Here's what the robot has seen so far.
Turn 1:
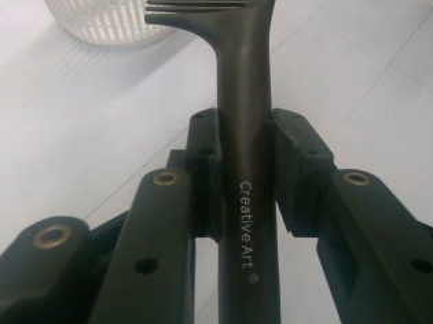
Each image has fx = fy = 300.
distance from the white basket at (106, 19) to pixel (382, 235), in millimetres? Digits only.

251

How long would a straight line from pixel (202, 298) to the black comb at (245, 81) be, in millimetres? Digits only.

135

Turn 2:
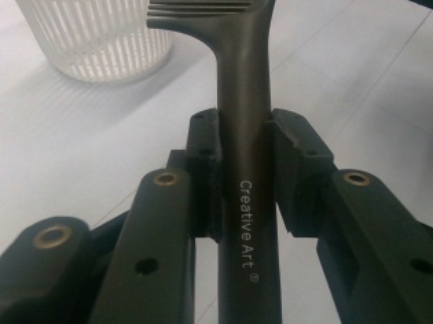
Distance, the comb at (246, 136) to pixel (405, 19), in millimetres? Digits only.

433

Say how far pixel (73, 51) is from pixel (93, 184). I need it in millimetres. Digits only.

112

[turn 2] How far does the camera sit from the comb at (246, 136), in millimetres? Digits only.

92

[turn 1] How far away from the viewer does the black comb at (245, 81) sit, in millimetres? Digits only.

95

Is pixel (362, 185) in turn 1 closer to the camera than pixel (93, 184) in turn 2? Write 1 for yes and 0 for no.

1

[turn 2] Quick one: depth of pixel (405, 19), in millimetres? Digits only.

396

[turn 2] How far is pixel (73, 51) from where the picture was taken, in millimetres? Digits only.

246

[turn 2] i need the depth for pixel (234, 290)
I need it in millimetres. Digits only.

88

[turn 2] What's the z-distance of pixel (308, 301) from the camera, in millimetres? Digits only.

187

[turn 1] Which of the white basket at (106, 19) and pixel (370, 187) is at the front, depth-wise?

pixel (370, 187)

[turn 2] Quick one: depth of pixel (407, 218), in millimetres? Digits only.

64

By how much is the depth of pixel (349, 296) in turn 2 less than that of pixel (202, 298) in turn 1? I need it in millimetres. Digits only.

111

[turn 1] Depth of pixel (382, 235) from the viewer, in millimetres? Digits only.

59

